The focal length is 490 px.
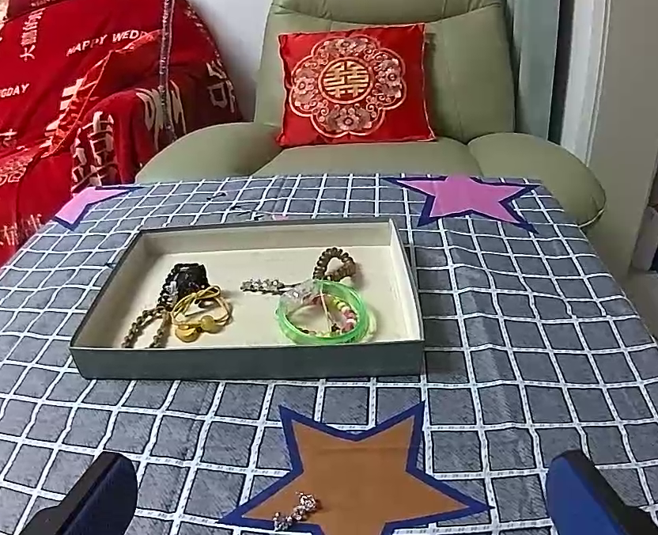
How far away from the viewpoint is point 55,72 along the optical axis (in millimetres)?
1537

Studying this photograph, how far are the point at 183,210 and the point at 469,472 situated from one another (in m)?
0.51

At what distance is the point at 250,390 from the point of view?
362mm

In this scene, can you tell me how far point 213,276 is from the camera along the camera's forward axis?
19.46 inches

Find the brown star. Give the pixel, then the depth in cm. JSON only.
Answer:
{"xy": [361, 481], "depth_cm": 28.8}

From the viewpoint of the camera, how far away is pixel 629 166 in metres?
1.24

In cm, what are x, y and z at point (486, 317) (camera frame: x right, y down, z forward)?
(14.3, 4.4, 42.5)

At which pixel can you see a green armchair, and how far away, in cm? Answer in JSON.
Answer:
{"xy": [393, 16], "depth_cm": 131.7}

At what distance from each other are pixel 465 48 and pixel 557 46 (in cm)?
30.1

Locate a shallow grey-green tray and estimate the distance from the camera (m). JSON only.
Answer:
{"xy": [242, 365], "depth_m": 0.361}

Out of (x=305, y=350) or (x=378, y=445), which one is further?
(x=305, y=350)

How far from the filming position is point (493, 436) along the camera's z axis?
311mm

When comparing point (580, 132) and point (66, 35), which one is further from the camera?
point (66, 35)

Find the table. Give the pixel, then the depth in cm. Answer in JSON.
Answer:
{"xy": [551, 332], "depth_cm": 40.9}

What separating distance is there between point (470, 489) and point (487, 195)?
0.48 metres

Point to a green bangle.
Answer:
[328, 316]

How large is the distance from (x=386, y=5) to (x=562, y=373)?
4.242 feet

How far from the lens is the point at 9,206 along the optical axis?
1.18m

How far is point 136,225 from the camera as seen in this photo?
620 millimetres

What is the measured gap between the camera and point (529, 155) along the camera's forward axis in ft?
3.17

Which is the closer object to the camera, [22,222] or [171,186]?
[171,186]

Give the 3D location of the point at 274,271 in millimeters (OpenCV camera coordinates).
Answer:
(-56, 4, 498)
